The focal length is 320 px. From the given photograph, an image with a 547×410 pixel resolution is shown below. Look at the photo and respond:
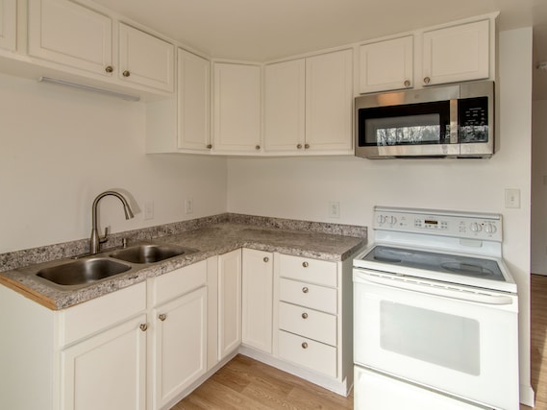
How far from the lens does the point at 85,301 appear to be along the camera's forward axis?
4.18ft

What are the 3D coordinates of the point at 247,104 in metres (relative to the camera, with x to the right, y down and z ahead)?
(-0.20, -0.76, 2.41)

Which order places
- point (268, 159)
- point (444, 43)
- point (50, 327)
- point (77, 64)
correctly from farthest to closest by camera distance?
point (268, 159) → point (444, 43) → point (77, 64) → point (50, 327)

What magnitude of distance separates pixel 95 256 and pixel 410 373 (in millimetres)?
1837

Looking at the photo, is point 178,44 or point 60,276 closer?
point 60,276

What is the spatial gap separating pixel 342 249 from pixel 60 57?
1814 millimetres

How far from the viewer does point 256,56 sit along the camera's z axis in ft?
7.59

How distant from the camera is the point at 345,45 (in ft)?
6.94

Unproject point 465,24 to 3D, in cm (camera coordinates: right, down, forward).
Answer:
(105, -98, 178)

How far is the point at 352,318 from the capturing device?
6.90 feet

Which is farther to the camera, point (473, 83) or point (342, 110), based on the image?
point (342, 110)

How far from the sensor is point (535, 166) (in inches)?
169

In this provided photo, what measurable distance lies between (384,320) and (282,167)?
146cm

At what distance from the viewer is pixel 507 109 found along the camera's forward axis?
1.93 metres

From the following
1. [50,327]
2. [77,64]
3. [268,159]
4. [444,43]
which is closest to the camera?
[50,327]

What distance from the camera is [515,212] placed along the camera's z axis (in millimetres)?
1945

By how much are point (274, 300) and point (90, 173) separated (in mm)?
1409

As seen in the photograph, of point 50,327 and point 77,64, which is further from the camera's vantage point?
point 77,64

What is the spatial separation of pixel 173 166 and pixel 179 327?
1234 mm

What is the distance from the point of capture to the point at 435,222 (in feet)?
6.89

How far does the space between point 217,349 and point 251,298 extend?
15.6 inches

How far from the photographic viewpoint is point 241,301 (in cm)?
227

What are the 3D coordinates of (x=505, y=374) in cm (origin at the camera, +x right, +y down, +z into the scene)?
(107, 79, 152)
